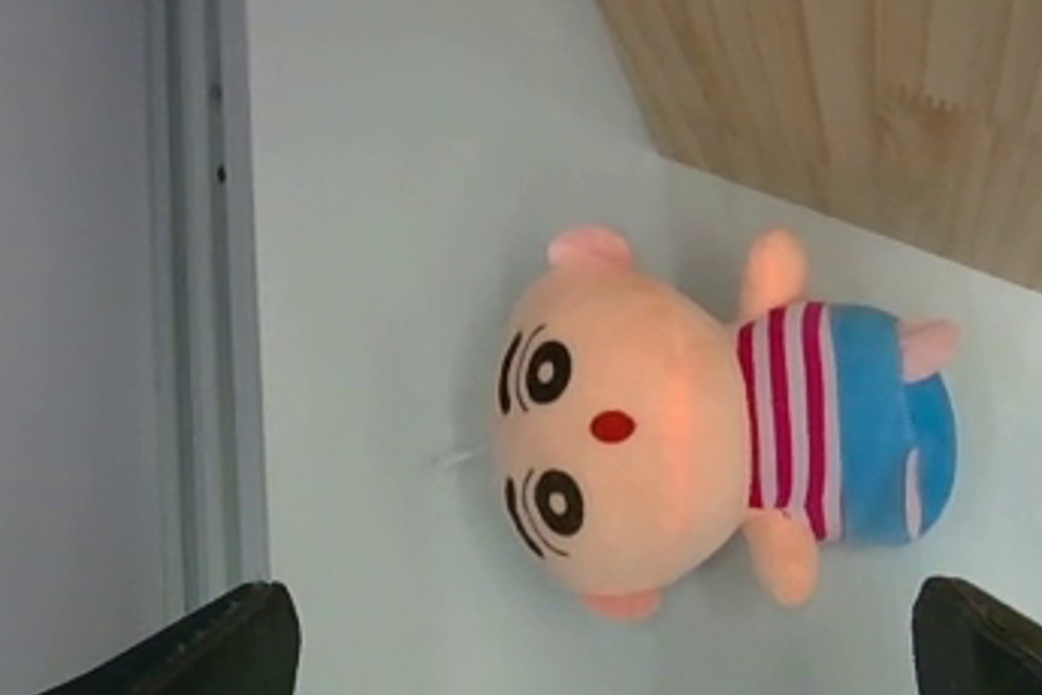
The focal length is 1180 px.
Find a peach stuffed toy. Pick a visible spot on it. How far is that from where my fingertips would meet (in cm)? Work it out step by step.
Where the fingertips would meet: at (599, 613), depth ≈ 14.9 cm
Peach stuffed toy: at (659, 430), depth ≈ 39.4 cm
Forward = object depth - fingertip depth = 39.4 - 14.9 = 24.5 cm
Right of the fingertips ≈ 2.1 cm
Down from the fingertips ≈ -2.9 cm
Straight-line distance = √(forward² + right² + down²) = √(24.5² + 2.1² + (-2.9)²) = 24.8 cm
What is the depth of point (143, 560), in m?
0.547
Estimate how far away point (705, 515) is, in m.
0.405
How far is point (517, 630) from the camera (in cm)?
48.7
